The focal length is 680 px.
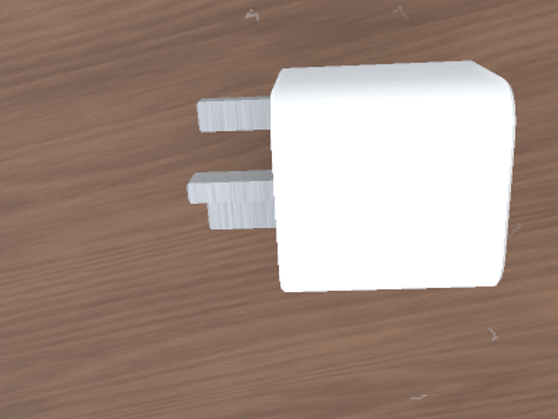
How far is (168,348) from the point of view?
7.16 inches

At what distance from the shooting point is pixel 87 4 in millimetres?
156

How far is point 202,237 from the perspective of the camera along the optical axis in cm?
17.2

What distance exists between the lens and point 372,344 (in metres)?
0.178
